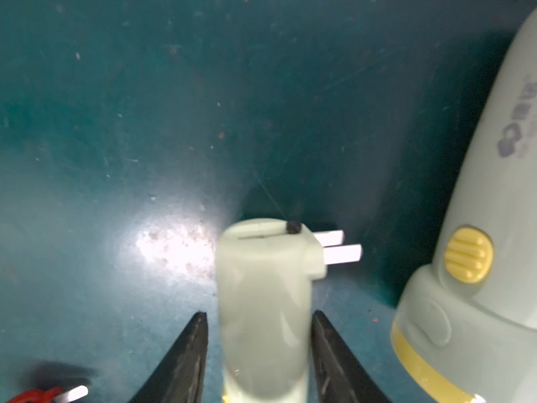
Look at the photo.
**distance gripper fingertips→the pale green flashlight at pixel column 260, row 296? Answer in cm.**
2.4

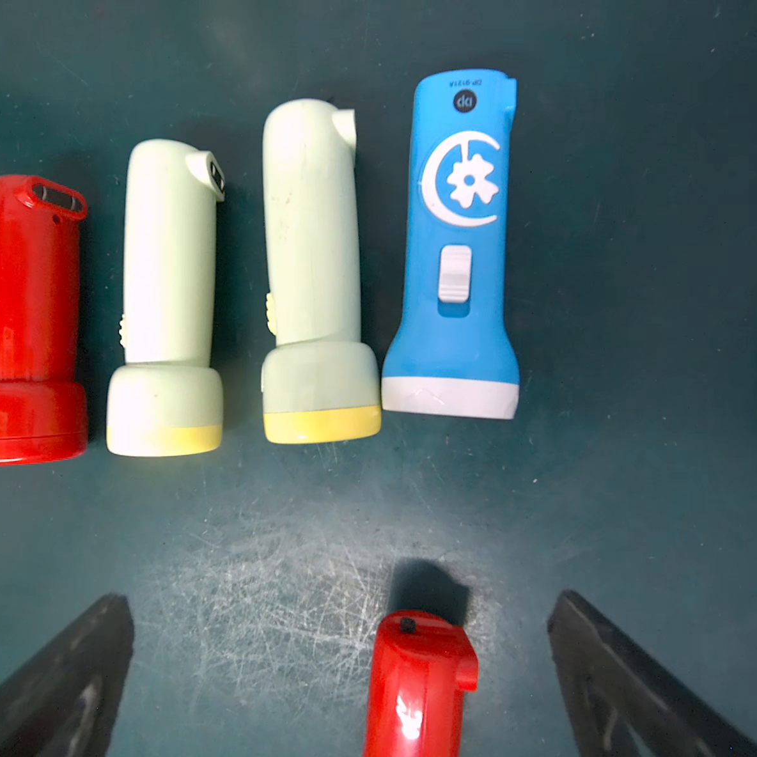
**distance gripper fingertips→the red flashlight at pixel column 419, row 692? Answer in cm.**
8.4

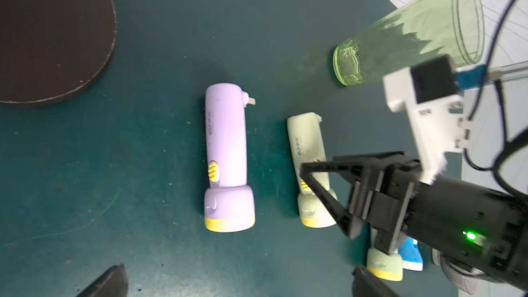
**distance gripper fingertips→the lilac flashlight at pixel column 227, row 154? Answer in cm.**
11.6

